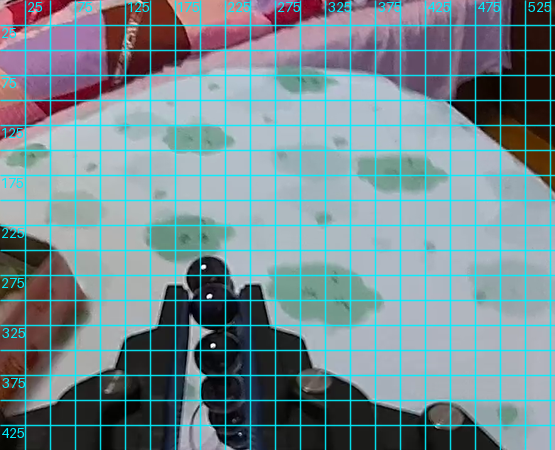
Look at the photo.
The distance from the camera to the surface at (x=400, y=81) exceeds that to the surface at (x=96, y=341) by 0.80 metres.
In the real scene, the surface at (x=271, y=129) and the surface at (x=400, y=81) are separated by 0.79 metres, point to point.
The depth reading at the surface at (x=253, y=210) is 0.32 metres.
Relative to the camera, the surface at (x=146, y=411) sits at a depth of 0.07 metres.
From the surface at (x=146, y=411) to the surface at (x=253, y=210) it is 0.25 metres.
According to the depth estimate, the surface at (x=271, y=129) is 0.38 metres from the camera.
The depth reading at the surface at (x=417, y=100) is 0.39 metres.
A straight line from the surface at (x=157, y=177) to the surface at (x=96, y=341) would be 0.16 metres long.
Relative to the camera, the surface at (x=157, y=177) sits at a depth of 0.36 metres.
